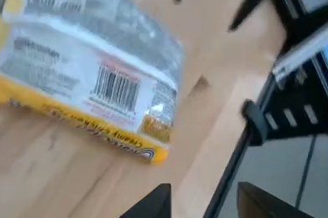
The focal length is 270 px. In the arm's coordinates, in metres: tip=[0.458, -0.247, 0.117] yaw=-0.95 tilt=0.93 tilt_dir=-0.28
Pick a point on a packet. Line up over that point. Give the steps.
Packet: at (87, 75)
Spot straight below the gripper: (76, 192)
Gap right in the image ≈ -0.014 m, ignoring height (the point only appears right of the landing spot because of the viewpoint)
Gap up in the image ≈ 0.070 m
Image right, in the arm's axes = (cos(yaw), sin(yaw)) = (cos(-0.95), sin(-0.95)) = (0.582, -0.813)
Image up, in the arm's axes = (-sin(yaw), cos(yaw)) = (0.813, 0.582)
Move = gap right * image right + gap up * image up = -0.014 * (0.582, -0.813) + 0.070 * (0.813, 0.582) = (0.049, 0.052) m
Target = tip + move = (0.458, -0.247) + (0.049, 0.052) = (0.507, -0.195) m
Distance to move = sqrt(0.049^2 + 0.052^2) = 0.071 m
Already lined up (within 0.02 m)? 0.071 >= 0.02, so no
